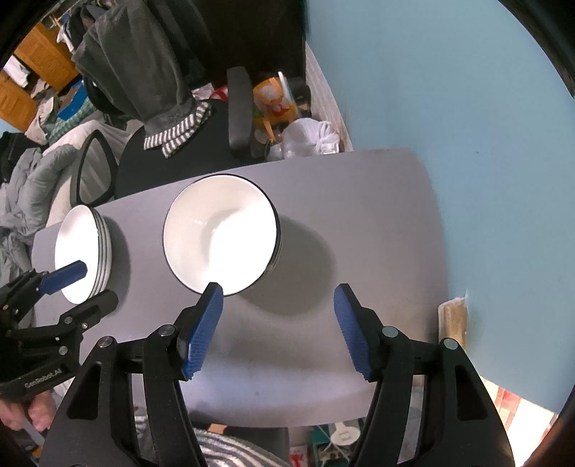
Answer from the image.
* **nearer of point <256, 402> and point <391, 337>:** point <391, 337>
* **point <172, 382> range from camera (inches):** 2
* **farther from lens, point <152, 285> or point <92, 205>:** point <92, 205>
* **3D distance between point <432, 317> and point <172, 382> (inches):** 12
